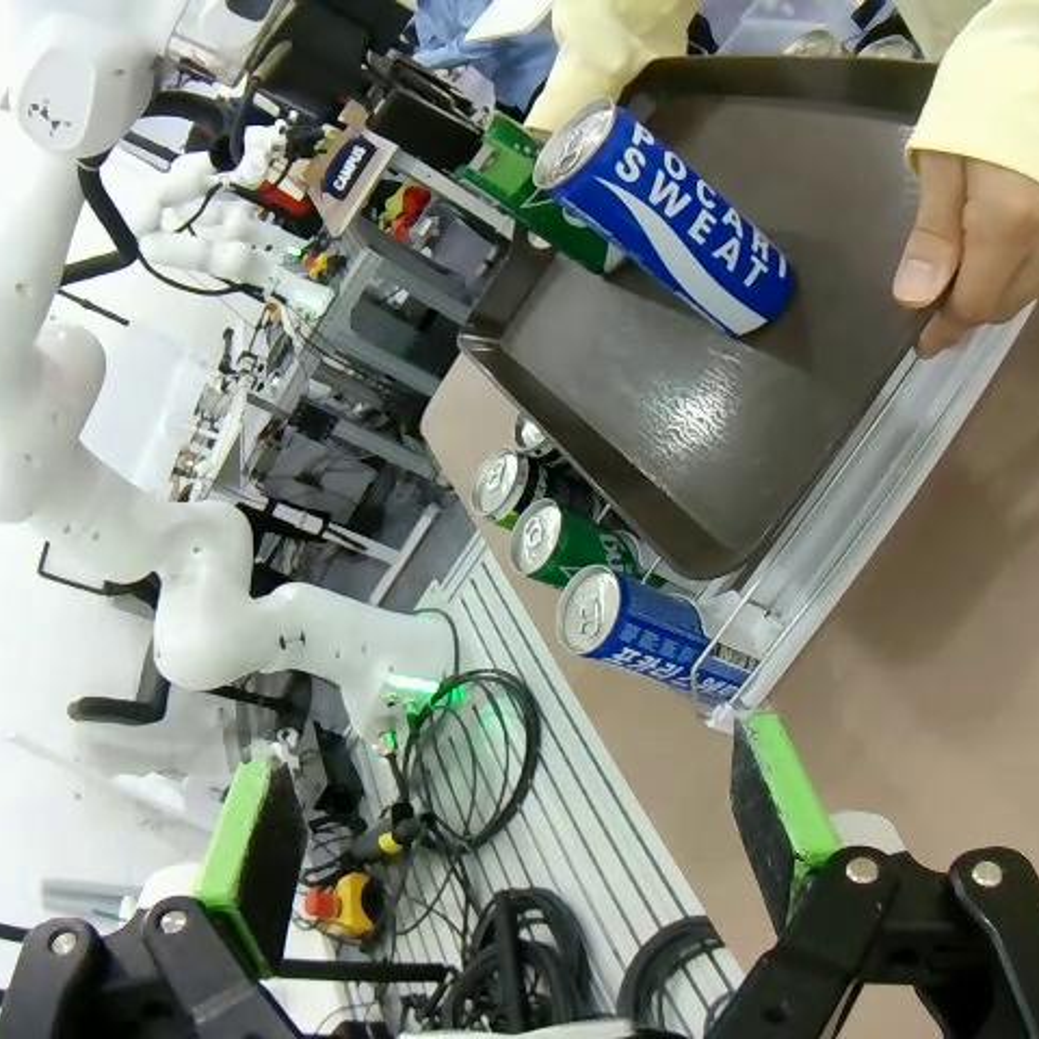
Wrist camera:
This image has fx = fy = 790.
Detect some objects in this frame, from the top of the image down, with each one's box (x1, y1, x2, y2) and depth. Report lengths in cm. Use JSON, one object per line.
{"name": "blue Pocari Sweat can", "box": [535, 100, 797, 336], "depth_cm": 32.2}
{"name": "cardboard box", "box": [305, 104, 396, 236], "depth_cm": 227.4}
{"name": "green soda can", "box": [457, 113, 623, 275], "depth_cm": 42.4}
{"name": "silver metal rack", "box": [678, 305, 1035, 729], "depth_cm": 47.8}
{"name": "green soda can", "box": [511, 498, 643, 589], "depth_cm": 48.2}
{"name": "blue Pocari Sweat can", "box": [556, 565, 758, 706], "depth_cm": 42.6}

